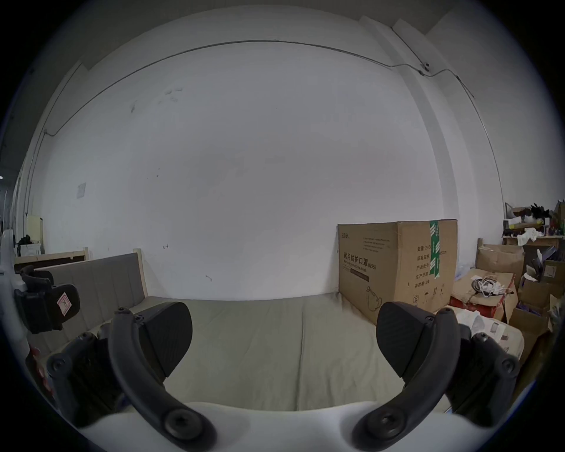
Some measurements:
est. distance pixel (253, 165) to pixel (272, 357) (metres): 1.097
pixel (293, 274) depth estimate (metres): 1.111
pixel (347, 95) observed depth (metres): 1.154
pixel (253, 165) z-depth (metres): 1.097
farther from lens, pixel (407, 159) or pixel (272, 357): pixel (407, 159)
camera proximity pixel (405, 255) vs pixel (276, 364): pixel (276, 364)
